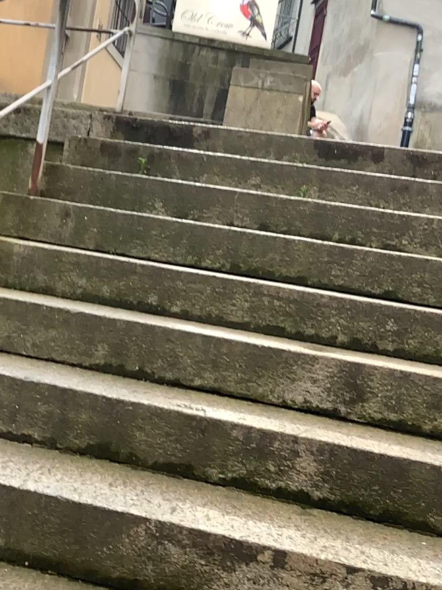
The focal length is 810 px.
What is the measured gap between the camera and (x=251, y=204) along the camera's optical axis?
3.25 metres

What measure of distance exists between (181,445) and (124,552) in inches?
14.0

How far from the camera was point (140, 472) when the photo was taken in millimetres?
1976

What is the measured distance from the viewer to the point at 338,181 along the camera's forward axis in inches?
137

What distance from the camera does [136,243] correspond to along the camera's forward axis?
2.96 metres

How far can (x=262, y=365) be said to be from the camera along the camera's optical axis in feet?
7.56

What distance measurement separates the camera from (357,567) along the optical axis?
1.63 meters

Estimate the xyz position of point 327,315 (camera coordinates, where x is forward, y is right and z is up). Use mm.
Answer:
(2588, 333, -64)

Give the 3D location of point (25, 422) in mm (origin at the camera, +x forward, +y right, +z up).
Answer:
(2044, -495, -323)

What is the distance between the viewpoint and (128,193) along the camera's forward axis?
3.29 m

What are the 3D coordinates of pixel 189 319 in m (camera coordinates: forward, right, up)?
(2.60, -0.10, -0.08)

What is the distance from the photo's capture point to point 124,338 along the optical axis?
2368 millimetres

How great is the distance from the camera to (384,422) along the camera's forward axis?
2.20m
